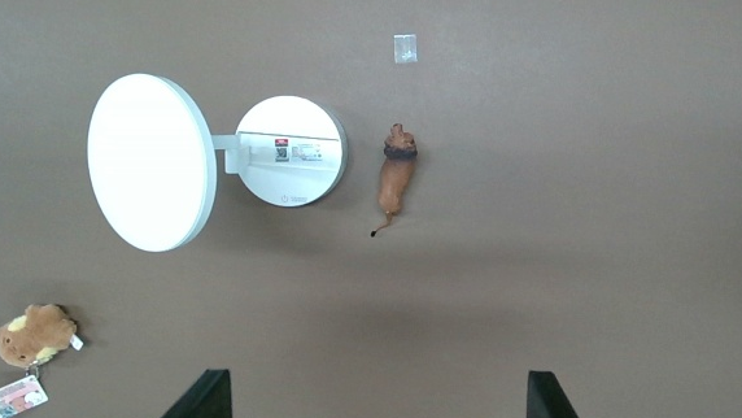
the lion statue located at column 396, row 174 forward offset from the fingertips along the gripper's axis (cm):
34.6
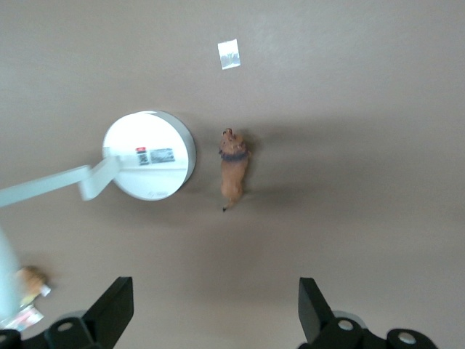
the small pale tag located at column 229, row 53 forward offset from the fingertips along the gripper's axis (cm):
19.6
